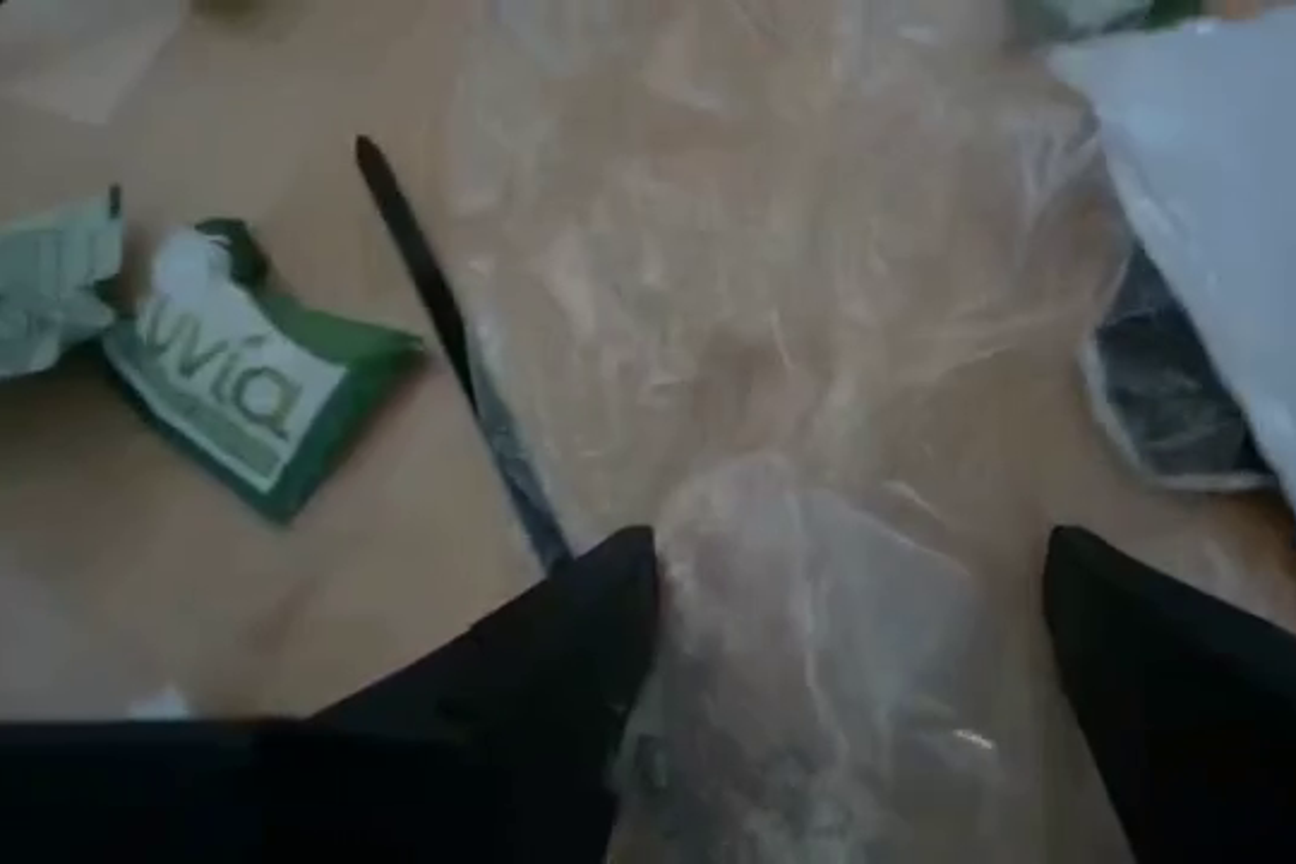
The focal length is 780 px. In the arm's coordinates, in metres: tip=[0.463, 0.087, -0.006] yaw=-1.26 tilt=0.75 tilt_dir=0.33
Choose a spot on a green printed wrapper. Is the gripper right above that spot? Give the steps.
Green printed wrapper: at (234, 394)
Where the gripper would land: (837, 570)
Gap right in the picture ≈ -0.081 m
Gap up in the picture ≈ 0.020 m
Picture right, in the arm's axes = (cos(yaw), sin(yaw)) = (cos(-1.26), sin(-1.26)) = (0.306, -0.952)
Picture up, in the arm's axes = (-sin(yaw), cos(yaw)) = (0.952, 0.306)
Move = gap right × picture right + gap up × picture up = -0.081 × (0.306, -0.952) + 0.020 × (0.952, 0.306) = (-0.006, 0.083) m
Goal = tip + move = (0.463, 0.087) + (-0.006, 0.083) = (0.457, 0.170) m
Length of the move = √((-0.006)² + 0.083²) = 0.083 m
Lined up (within 0.02 m)? 0.083 ≥ 0.02, so no
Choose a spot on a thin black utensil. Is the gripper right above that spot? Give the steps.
Thin black utensil: at (462, 361)
Where the gripper would land: (837, 570)
Gap right in the picture ≈ -0.054 m
Gap up in the picture ≈ 0.028 m
Picture right, in the arm's axes = (cos(yaw), sin(yaw)) = (cos(-1.26), sin(-1.26)) = (0.306, -0.952)
Picture up, in the arm's axes = (-sin(yaw), cos(yaw)) = (0.952, 0.306)
Move = gap right × picture right + gap up × picture up = -0.054 × (0.306, -0.952) + 0.028 × (0.952, 0.306) = (0.010, 0.060) m
Goal = tip + move = (0.463, 0.087) + (0.010, 0.060) = (0.473, 0.147) m
Length of the move = √(0.010² + 0.060²) = 0.061 m
Lined up (within 0.02 m)? 0.061 ≥ 0.02, so no
